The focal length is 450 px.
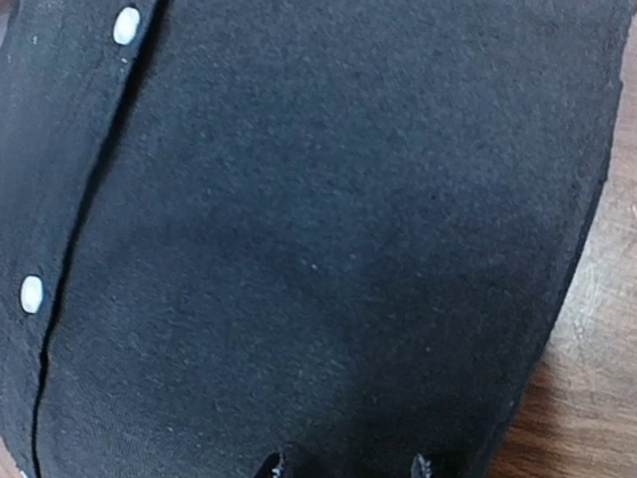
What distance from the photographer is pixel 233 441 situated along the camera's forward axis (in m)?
0.102

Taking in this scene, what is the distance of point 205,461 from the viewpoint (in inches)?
4.06

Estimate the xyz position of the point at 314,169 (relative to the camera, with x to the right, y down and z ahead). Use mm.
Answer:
(-1, -15, 100)

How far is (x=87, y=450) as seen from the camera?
0.381 ft

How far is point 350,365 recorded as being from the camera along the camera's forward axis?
0.309ft

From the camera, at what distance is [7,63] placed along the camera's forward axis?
175mm

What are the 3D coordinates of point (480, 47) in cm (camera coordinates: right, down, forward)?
(3.4, -4.1, 8.7)

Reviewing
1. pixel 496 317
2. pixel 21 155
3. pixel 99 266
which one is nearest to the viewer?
pixel 496 317

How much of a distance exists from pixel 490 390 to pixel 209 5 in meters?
0.119

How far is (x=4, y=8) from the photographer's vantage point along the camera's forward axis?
23.8cm

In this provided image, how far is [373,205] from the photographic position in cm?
9.6

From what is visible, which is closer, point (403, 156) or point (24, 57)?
point (403, 156)

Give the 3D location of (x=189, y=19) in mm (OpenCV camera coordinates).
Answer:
(-37, -61, 114)

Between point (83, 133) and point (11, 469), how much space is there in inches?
7.64

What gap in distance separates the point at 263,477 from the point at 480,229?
6.6 centimetres

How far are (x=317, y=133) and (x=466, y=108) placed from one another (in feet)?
0.110

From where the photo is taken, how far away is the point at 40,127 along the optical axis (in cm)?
14.4

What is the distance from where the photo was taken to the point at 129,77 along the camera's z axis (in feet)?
0.399

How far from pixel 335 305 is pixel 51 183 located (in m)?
0.107

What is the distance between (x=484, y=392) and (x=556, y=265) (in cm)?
3.0

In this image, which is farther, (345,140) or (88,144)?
(88,144)

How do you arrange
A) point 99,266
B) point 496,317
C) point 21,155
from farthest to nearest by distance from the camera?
point 21,155 > point 99,266 > point 496,317
